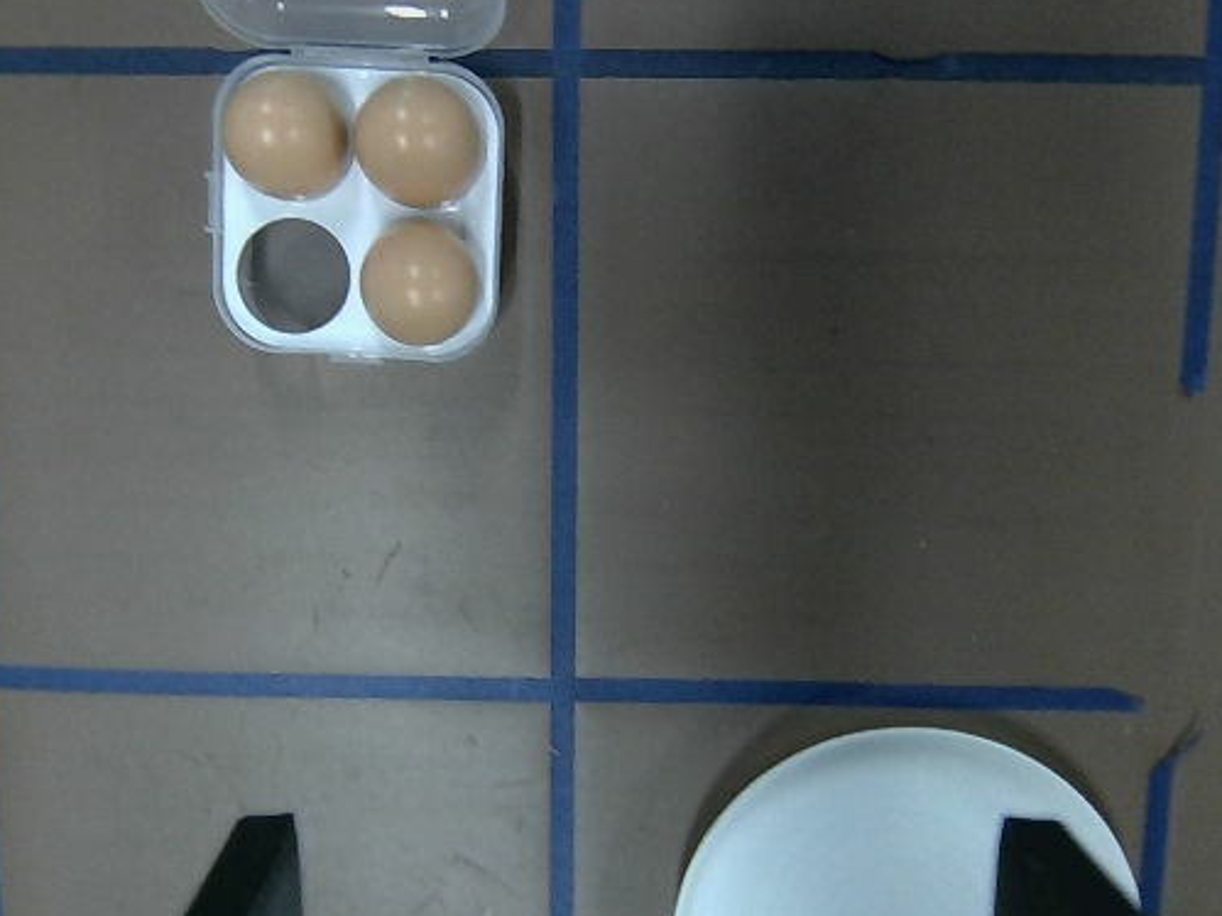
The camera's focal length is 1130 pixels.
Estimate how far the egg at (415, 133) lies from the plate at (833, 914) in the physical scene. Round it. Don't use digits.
Thirty-three centimetres.
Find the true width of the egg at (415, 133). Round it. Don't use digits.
Four centimetres.
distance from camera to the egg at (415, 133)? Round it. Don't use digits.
Thirty-eight centimetres.
